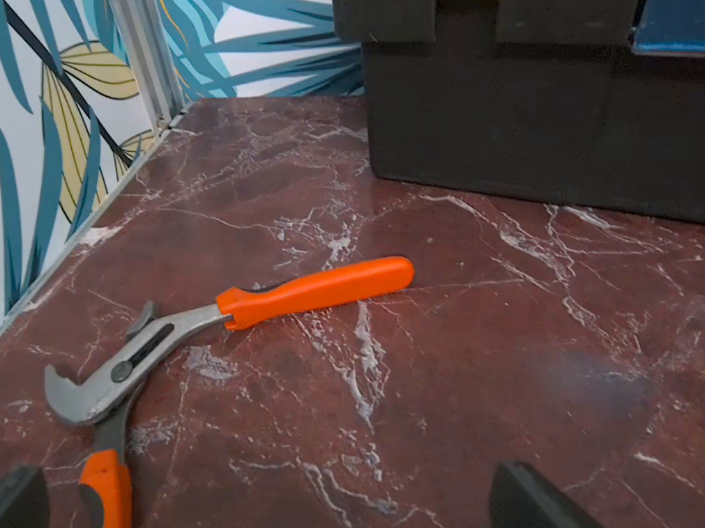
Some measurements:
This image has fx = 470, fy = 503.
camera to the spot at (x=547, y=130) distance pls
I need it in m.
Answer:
Somewhere near 0.278 m.
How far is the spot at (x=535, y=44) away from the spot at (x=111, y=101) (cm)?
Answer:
I get 38.7 cm.
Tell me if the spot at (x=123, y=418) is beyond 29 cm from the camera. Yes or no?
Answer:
No
